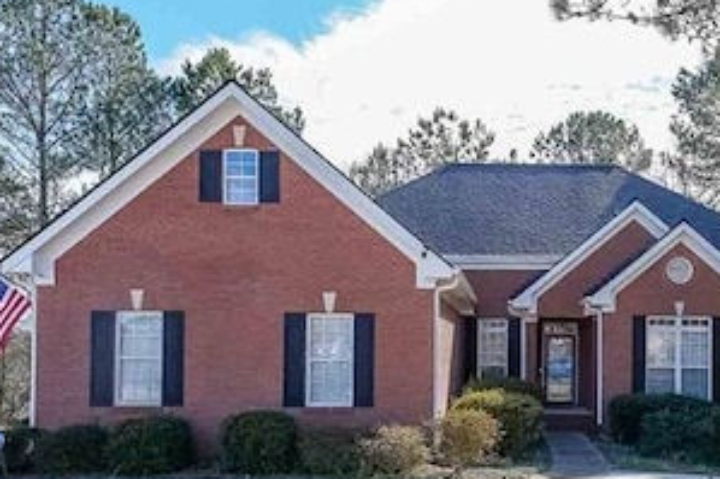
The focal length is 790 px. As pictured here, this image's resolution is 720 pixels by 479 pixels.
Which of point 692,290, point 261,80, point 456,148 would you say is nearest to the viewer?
point 692,290

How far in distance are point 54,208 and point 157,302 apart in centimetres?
1764

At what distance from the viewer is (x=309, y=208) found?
1486 centimetres

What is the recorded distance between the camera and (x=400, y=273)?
14.6 meters

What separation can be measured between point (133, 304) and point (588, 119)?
104ft

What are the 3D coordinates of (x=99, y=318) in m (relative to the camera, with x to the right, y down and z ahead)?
(-4.49, 1.48, 15.03)

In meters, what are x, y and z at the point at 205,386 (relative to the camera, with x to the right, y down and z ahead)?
(-2.67, 2.64, 14.58)

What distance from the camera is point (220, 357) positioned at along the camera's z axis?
14653 millimetres

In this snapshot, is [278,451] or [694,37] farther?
[278,451]

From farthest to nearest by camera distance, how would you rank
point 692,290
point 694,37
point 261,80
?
1. point 261,80
2. point 692,290
3. point 694,37

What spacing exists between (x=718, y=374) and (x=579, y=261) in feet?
15.0

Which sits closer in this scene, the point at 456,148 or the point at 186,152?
the point at 186,152

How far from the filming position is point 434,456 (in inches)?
529

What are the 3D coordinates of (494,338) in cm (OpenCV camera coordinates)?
(363, 265, 2100)

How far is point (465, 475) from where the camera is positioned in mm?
12422

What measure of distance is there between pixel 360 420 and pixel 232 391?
2.31 m

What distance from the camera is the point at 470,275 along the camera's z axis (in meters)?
21.5

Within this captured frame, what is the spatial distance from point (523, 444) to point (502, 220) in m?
9.61

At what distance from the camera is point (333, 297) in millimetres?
14590

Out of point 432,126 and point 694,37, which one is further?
point 432,126

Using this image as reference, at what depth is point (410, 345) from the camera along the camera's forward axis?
14320 millimetres

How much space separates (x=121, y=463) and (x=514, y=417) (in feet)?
22.1

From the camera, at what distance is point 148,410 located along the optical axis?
47.9ft
